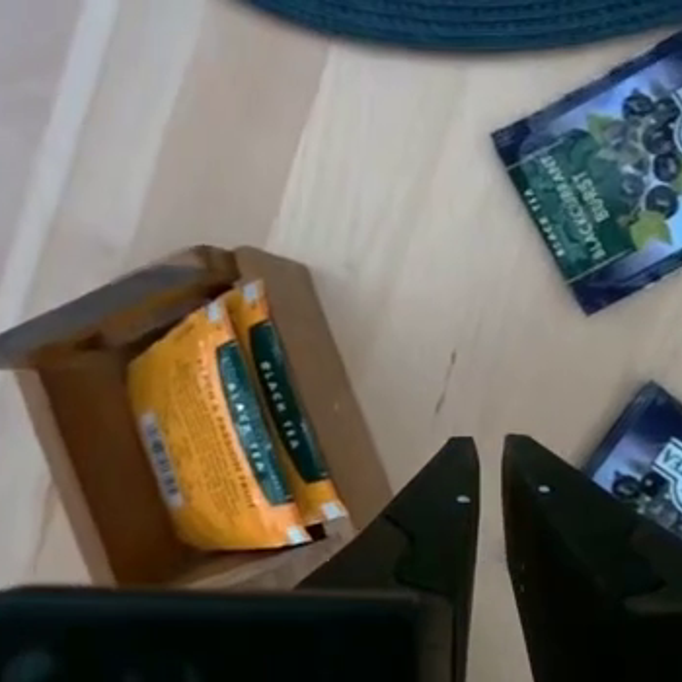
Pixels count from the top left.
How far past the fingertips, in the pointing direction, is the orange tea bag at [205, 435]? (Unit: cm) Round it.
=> Roughly 6 cm
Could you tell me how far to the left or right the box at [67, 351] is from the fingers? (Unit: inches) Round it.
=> 4 in to the left
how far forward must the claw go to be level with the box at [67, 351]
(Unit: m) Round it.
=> Roughly 0.06 m
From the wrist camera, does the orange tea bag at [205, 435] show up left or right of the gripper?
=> Left
